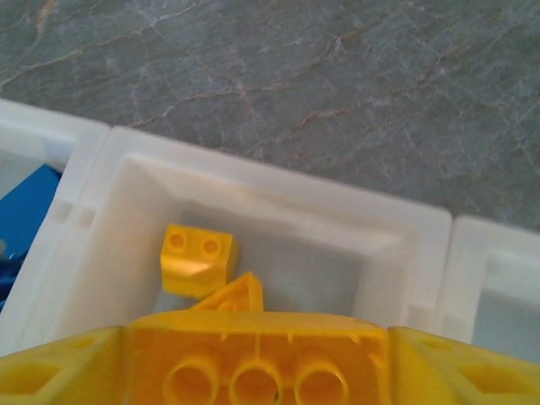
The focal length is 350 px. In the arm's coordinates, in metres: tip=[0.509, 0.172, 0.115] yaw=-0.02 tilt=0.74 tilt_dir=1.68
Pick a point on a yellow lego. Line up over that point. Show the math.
Yellow lego: pixel (258, 358)
Going straight down, the gripper lands at: (258, 343)
Error right in the picture ≈ 0.002 m
Error up in the picture ≈ -0.002 m
Picture right, in the arm's axes = (cos(yaw), sin(yaw)) = (cos(-0.02), sin(-0.02)) = (1.000, -0.020)
Picture up, in the arm's axes = (-sin(yaw), cos(yaw)) = (0.020, 1.000)
Move = error right × picture right + error up × picture up = 0.002 × (1.000, -0.020) + (-0.002) × (0.020, 1.000) = (0.002, -0.002) m
Target = tip + move = (0.509, 0.172) + (0.002, -0.002) = (0.511, 0.170) m
Length of the move = √(0.002² + (-0.002)²) = 0.003 m
Lined up before moving (within 0.02 m)? 0.003 < 0.02, so yes
